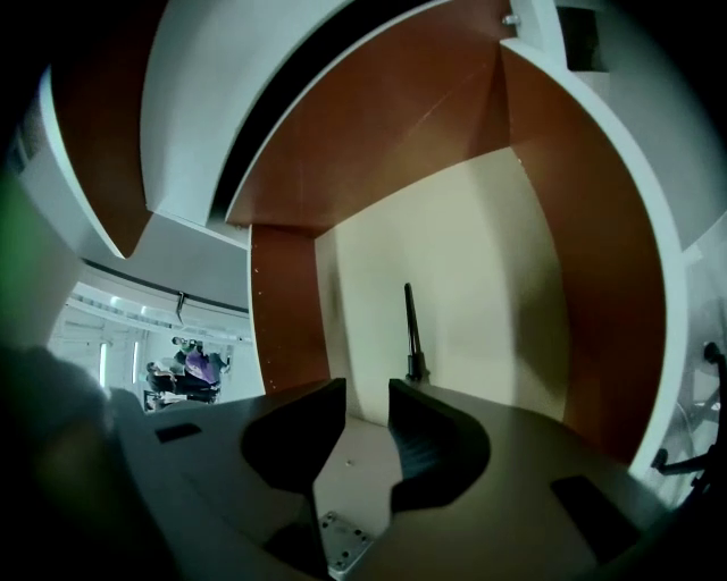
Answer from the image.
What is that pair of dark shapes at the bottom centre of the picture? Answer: The gripper's black fingers
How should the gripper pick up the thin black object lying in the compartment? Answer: Close the fingers gently across its thicker end, keeping clear of the compartment's walls.
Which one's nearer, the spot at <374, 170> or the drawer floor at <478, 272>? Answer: The drawer floor at <478, 272>.
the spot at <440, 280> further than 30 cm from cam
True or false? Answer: False.
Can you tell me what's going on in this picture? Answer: A wide-angle gripper camera looks into an open compartment with reddish-brown sides and a pale base, where a thin black object lies, while people are visible in the background at left.
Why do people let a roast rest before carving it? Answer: Resting helps the meat hold on to its juices when it is cut.
